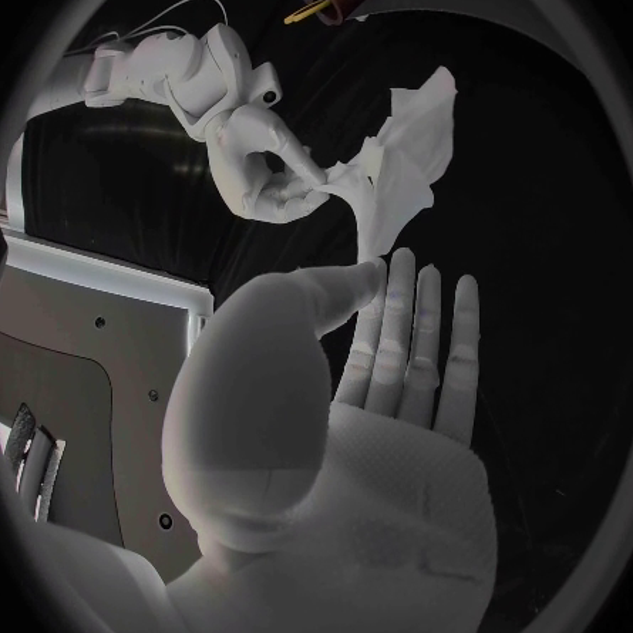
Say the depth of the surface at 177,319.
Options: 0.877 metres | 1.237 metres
1.237 metres
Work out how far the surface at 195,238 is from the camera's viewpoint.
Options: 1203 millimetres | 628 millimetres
1203 millimetres
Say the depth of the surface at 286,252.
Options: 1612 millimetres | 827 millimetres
827 millimetres
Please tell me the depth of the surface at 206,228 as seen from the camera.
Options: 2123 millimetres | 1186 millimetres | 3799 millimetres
1186 millimetres
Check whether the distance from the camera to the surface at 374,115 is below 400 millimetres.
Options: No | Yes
No
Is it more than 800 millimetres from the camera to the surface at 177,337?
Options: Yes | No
Yes
